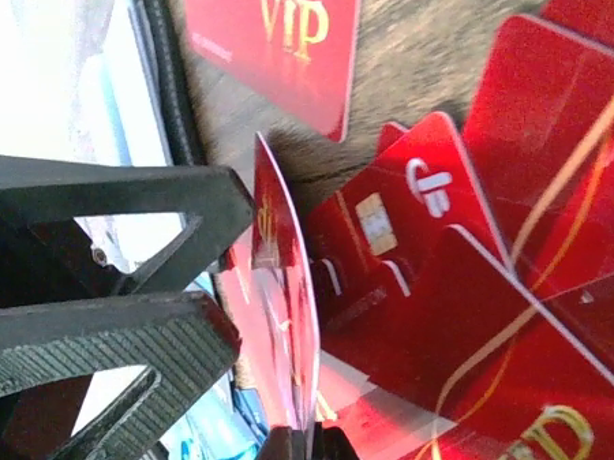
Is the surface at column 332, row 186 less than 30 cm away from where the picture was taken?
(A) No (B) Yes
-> B
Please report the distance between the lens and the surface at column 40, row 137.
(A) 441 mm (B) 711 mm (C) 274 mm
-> B
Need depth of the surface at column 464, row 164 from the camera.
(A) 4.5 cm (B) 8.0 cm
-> B
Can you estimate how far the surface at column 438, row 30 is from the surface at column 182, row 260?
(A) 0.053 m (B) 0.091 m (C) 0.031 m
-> B
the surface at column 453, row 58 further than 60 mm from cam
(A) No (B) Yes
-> B
